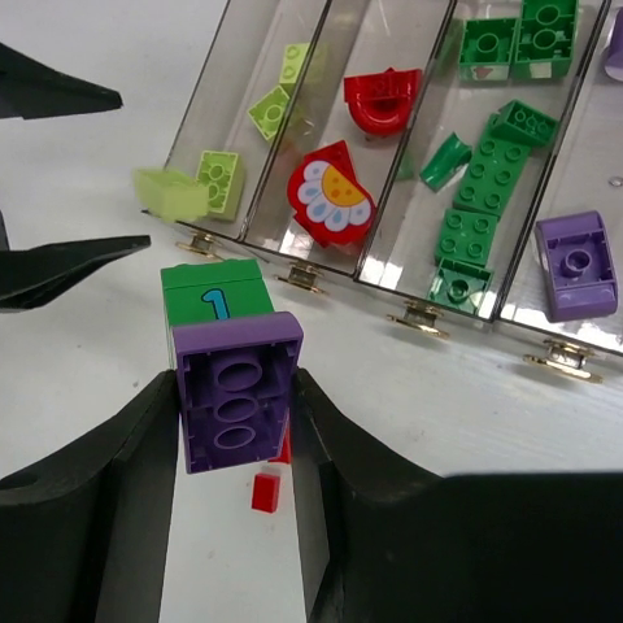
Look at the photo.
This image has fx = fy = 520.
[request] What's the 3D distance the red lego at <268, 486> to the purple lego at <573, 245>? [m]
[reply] They're about 0.246m apart.
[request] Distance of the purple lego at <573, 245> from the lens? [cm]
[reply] Estimated at 29.8cm.
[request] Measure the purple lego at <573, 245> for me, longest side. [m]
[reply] It's 0.060m long.
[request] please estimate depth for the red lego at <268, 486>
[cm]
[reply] The camera is 35.7cm from the red lego at <268, 486>.
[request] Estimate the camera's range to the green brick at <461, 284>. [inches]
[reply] Around 12.6in.
